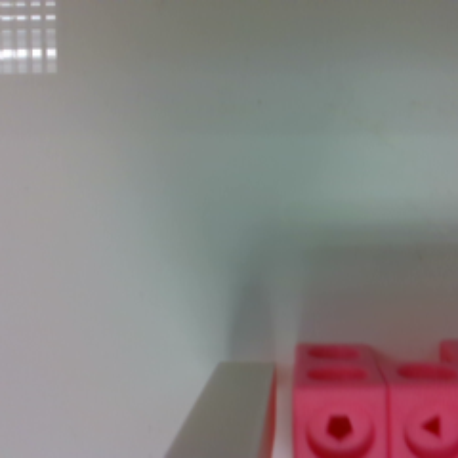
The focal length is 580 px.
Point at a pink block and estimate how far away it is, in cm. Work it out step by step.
Position in the image: (340, 386)
Edges: (294, 400), (384, 400)
Apparent size = 384 - 294 = 90 px
Actual size: about 1.8 cm
Depth = focal length * actual size / apparent size = 580 * 1.8 / 90 = 11.6 cm
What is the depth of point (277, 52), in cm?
15.3
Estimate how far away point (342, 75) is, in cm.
15.3
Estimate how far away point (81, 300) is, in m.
0.155
